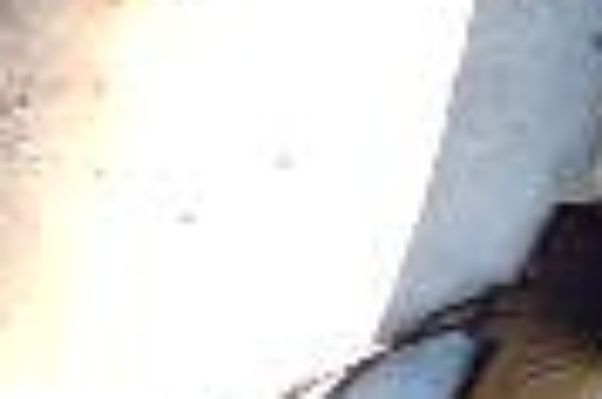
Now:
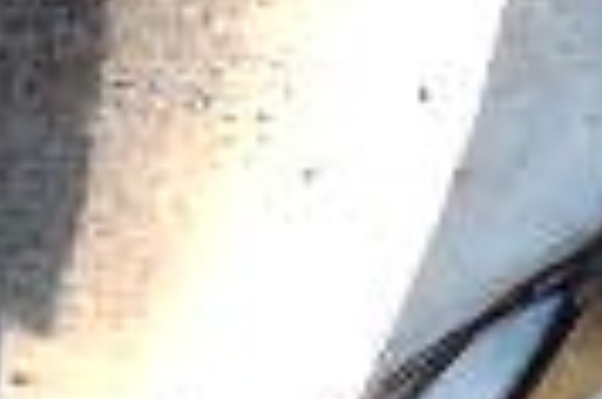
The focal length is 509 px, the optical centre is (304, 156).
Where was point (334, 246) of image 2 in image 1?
[204, 280]
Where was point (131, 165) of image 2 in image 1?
[27, 210]
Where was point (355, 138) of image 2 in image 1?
[212, 193]
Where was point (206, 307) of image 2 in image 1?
[93, 321]
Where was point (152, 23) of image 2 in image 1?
[36, 111]
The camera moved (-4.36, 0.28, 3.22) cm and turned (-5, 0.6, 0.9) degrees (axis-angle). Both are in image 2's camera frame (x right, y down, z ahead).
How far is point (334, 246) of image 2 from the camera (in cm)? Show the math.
Same point in image 1: (204, 280)
Lens distortion: small
With the camera's turn undone = (204, 280) rotated by (5, -0.6, -0.9) degrees = (202, 236)
Parallax in x = 202 - 334 = -132 px
Pixels from centre = 202 - 304 = -102 px
Depth = (focal length · move right - pixels from centre · move ahead) / parallax = (509 · (-4.36) - (-102) · 3.22) / (-132) = (-2219.24 - (-328.44)) / (-132) = -1890.8 / (-132) = 14.3 cm
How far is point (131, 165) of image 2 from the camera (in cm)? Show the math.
Same point in image 1: (27, 210)
Lens distortion: too large to triangulate
Depth by eye ≈ 9.8 cm
